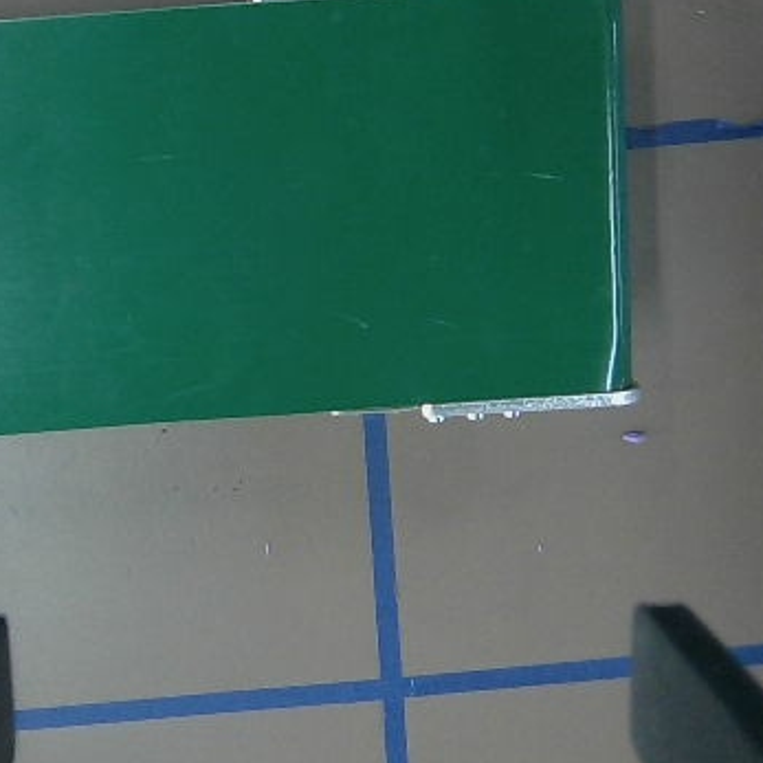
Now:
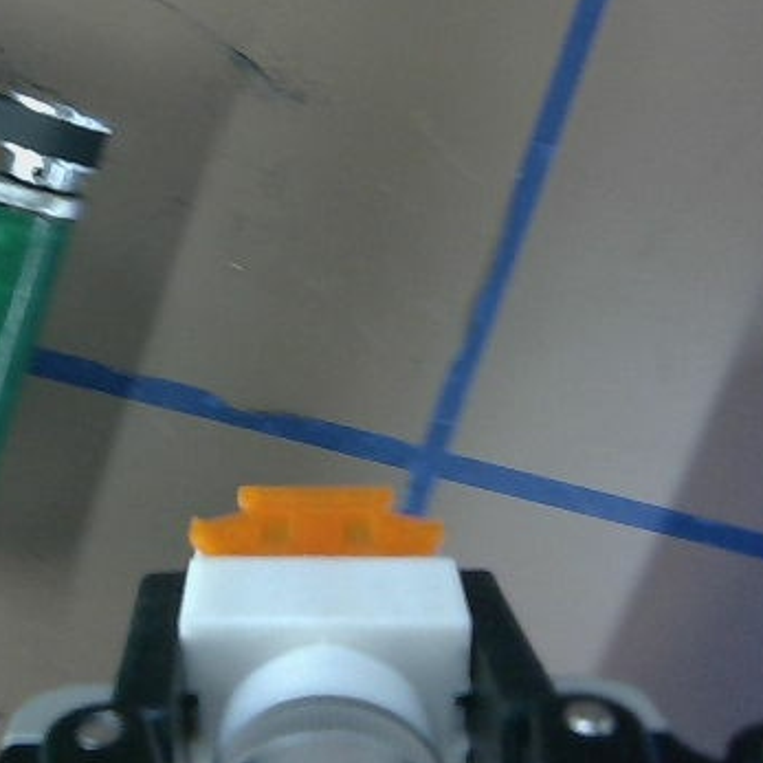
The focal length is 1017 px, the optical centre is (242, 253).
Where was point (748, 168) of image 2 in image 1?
out of view
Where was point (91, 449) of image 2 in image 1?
[640, 198]
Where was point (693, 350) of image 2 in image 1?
out of view
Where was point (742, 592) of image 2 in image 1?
out of view
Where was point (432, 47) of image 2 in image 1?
out of view
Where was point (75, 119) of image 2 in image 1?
out of view
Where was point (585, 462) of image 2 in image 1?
out of view
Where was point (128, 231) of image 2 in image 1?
hidden
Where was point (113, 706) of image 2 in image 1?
on the gripper
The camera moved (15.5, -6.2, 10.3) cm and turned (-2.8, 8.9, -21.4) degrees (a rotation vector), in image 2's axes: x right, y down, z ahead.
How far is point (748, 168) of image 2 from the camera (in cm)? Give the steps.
Same point in image 1: out of view, so can't triangulate
Estimated depth: about 36.1 cm
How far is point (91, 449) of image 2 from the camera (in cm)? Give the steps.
Same point in image 1: (640, 198)
Lens distortion: small
Corrected for the turn = (640, 198) rotated by (2.8, -8.9, 21.4) degrees = (472, 267)
Disparity in x = 472 - 91 = 381 px
Pixels from centre = 472 - 242 = 230 px
Depth = (focal length * move right - pixels from centre * move ahead) / disparity = (1017 * 15.5 - 230 * 10.3) / 381 = (15763.5 - 2369) / 381 = 13394.5 / 381 = 35.2 cm
